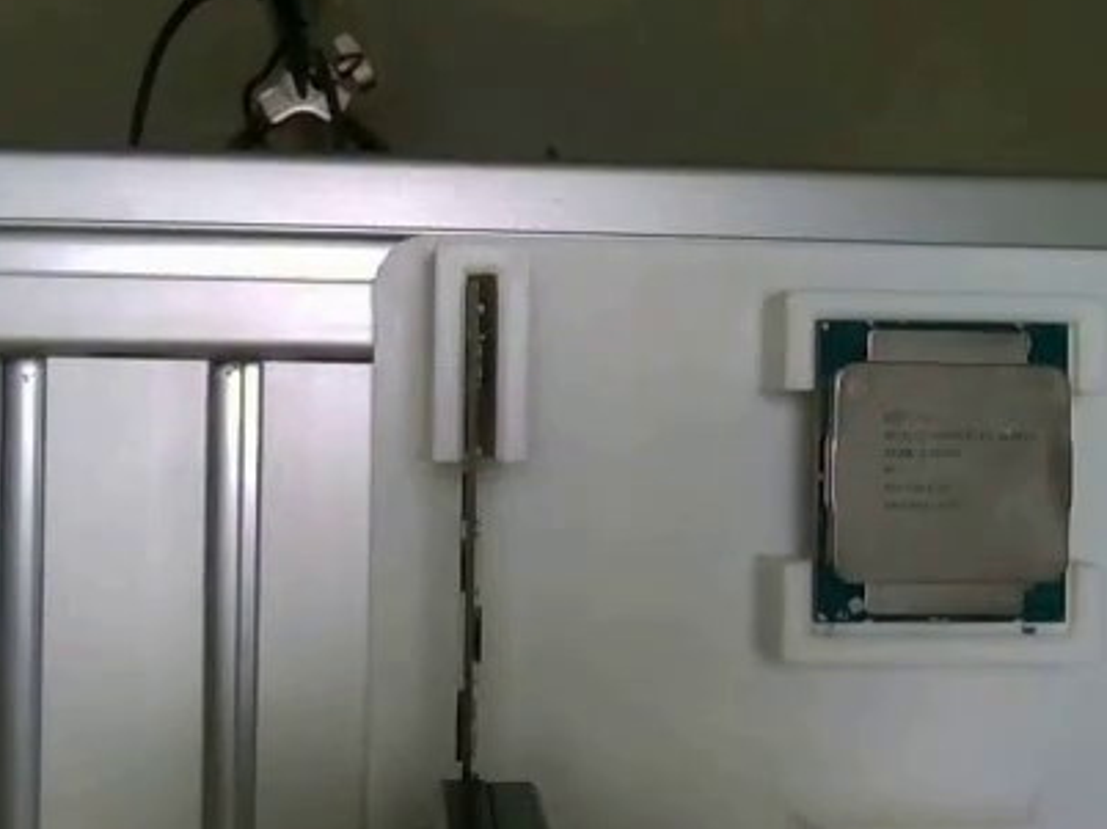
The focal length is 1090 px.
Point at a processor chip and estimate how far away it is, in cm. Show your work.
Pixel: (945, 417)
Edge pixels: (942, 620), (945, 325)
Size in the image = sqrt((945 - 942)**2 + (620 - 325)**2) = 295 px
Physical size ~ 5.1 cm
Depth = focal length * physical size / size in the image = 1090 * 5.1 / 295 = 18.8 cm
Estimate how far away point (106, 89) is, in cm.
104.5
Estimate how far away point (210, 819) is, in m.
0.200
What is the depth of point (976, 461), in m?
0.183
